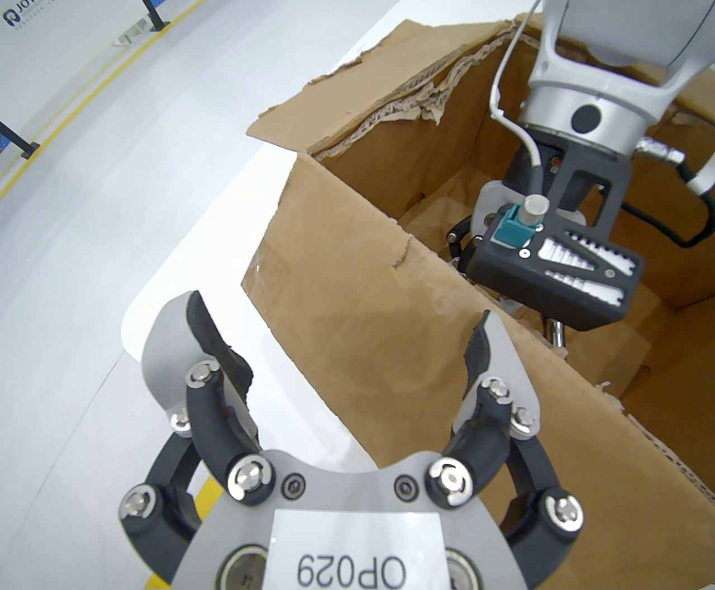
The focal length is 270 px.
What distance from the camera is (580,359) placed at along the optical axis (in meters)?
0.254

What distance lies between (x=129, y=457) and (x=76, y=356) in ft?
1.632

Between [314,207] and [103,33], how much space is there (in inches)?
112.10

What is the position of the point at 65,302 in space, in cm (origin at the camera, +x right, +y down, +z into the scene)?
(-127.9, 1.9, 115.2)

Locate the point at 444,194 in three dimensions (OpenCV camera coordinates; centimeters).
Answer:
(13.0, -13.4, 34.2)

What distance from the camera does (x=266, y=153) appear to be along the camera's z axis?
0.405 m

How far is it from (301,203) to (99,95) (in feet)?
8.503

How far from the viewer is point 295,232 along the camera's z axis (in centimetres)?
19.9

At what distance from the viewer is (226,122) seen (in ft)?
4.564

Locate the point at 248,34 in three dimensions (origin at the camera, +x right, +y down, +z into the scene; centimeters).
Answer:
(-63.3, -174.2, 166.1)

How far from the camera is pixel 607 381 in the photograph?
0.242m

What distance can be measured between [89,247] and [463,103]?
1.672 m

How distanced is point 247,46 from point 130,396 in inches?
81.99

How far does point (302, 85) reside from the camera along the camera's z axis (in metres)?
1.417

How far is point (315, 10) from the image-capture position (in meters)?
1.664

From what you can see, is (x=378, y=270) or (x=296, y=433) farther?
(x=296, y=433)

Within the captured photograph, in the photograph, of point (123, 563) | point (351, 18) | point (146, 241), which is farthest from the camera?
point (351, 18)

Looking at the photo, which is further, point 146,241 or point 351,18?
point 351,18

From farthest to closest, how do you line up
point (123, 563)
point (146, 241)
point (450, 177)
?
point (146, 241), point (123, 563), point (450, 177)

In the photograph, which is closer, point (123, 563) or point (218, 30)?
point (123, 563)

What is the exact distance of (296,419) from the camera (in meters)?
0.268

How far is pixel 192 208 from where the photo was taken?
1.231 metres

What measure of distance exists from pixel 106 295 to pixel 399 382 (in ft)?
4.743
